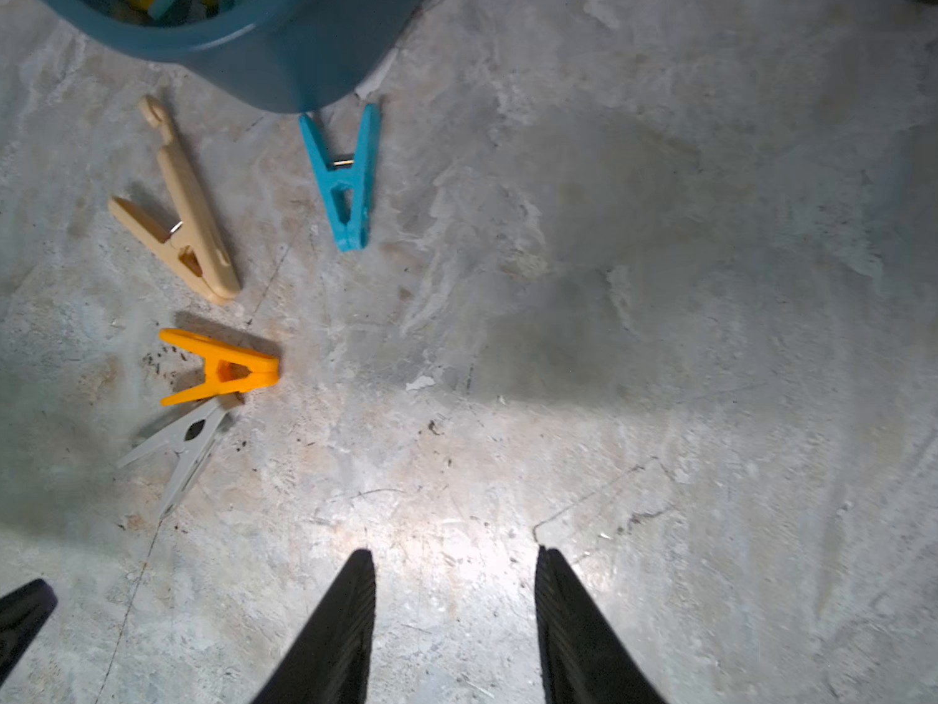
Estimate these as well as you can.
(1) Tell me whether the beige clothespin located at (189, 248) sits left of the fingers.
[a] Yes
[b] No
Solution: [a] Yes
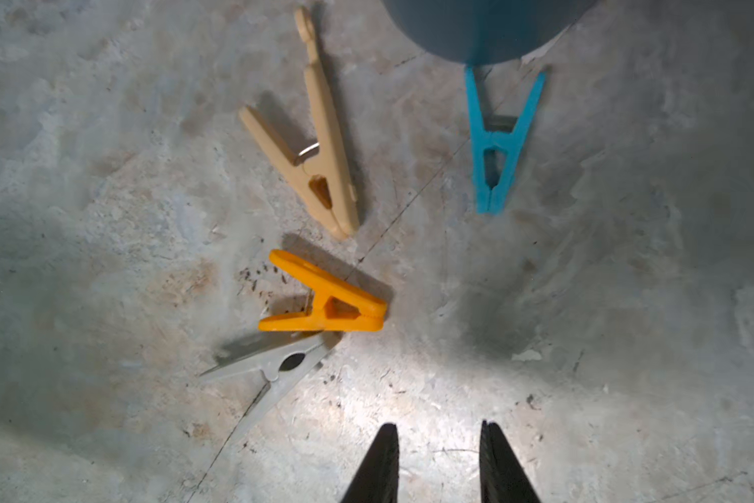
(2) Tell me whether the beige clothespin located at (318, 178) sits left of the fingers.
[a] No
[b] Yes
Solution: [b] Yes
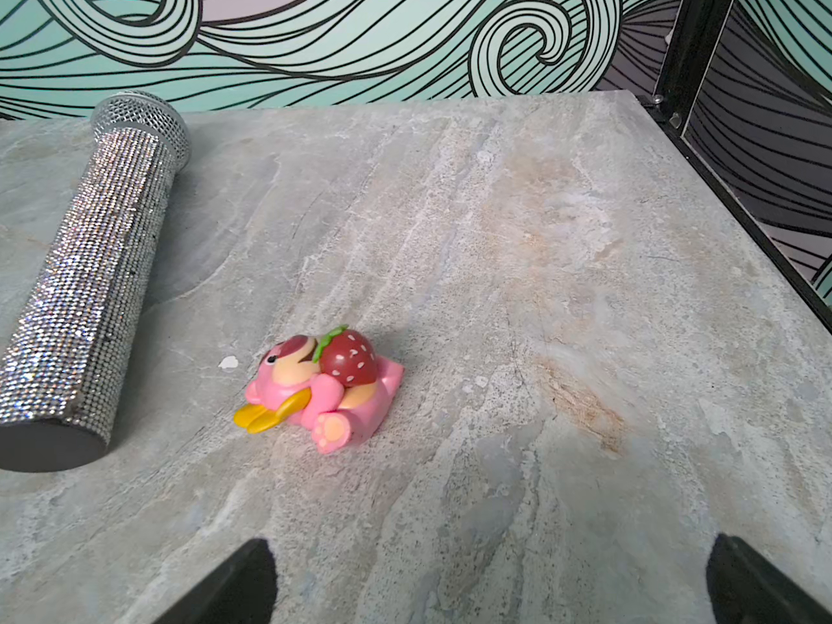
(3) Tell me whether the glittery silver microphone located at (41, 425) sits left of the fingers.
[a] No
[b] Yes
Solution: [b] Yes
